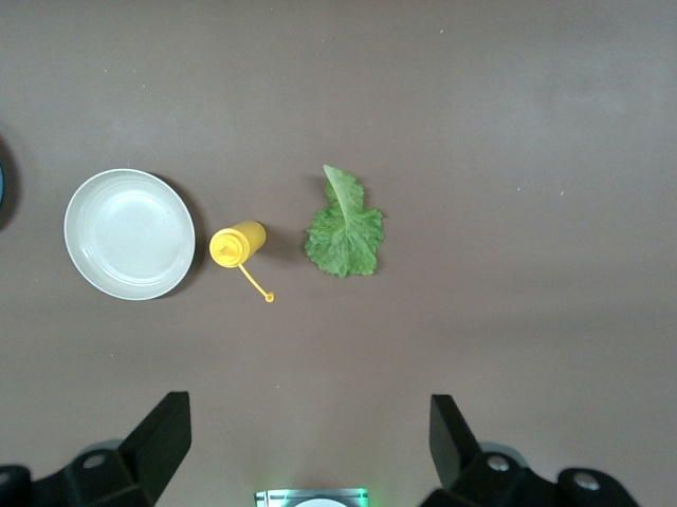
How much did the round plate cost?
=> The photo doesn't show the plate's price, so I can't tell.
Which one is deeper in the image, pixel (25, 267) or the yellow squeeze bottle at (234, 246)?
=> Pixel (25, 267).
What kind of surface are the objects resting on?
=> A plain, smooth grayish-brown surface
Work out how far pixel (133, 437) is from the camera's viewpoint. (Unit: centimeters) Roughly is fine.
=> 12 centimetres.
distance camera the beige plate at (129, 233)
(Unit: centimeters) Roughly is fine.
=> Estimated at 63 centimetres.
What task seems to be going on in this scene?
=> A robot seems to be set up to handle or arrange food-related items, though it isn't holding anything in view yet.
